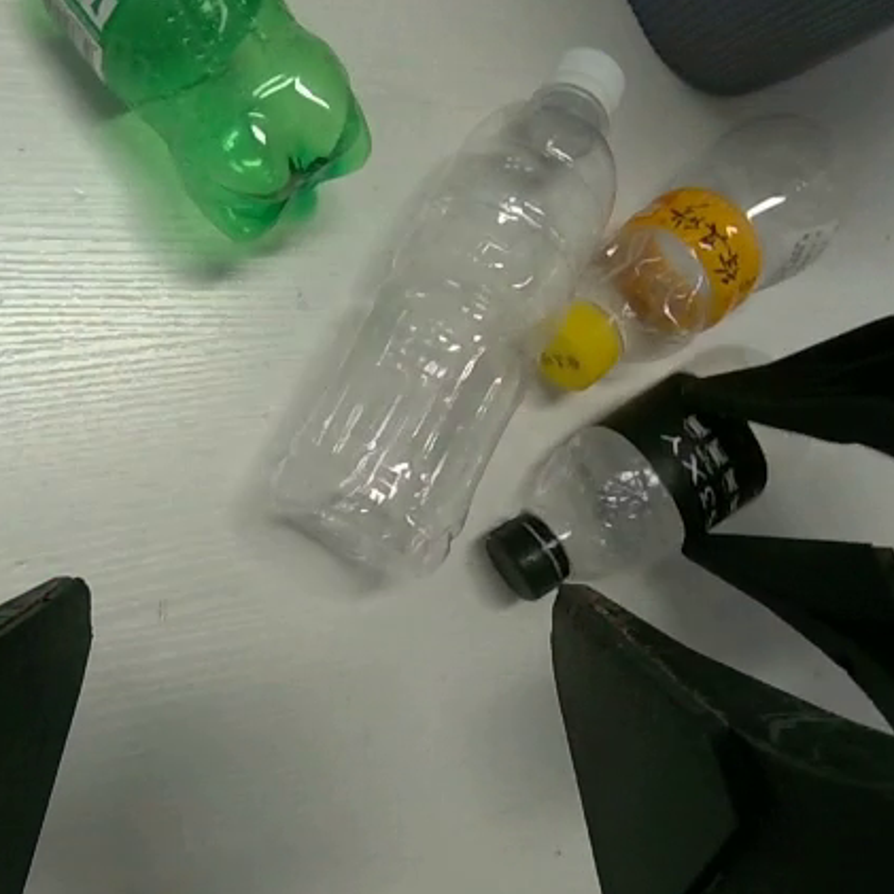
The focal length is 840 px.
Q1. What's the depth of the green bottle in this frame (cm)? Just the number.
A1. 24.2

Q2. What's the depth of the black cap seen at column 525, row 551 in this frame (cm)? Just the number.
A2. 32.0

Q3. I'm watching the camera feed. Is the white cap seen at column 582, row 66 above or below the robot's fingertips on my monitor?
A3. above

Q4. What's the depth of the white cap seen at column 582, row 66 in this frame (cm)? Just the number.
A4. 30.9

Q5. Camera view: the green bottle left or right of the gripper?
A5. left

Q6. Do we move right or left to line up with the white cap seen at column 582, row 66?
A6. right

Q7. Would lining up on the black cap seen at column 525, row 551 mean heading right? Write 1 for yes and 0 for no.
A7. 1

